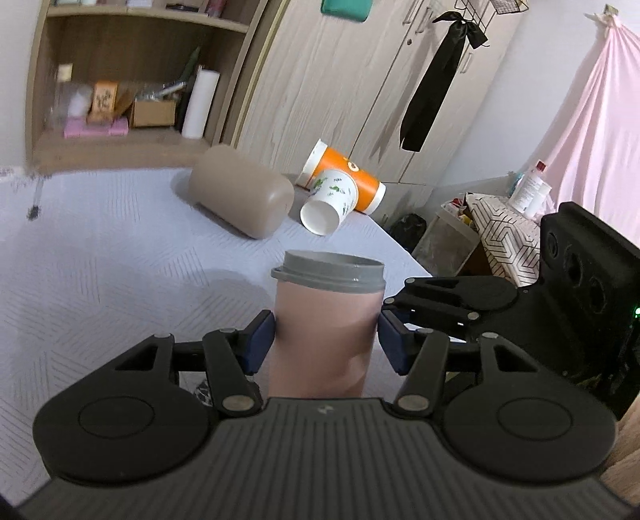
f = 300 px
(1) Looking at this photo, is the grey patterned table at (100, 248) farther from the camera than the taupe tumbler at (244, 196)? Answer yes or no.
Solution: no
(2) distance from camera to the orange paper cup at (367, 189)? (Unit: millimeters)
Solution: 467 millimeters
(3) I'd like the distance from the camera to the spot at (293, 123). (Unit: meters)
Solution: 0.70 meters
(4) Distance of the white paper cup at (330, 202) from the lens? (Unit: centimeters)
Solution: 37 centimeters
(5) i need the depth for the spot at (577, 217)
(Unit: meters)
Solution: 0.12 meters
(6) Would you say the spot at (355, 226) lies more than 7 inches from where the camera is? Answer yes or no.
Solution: yes
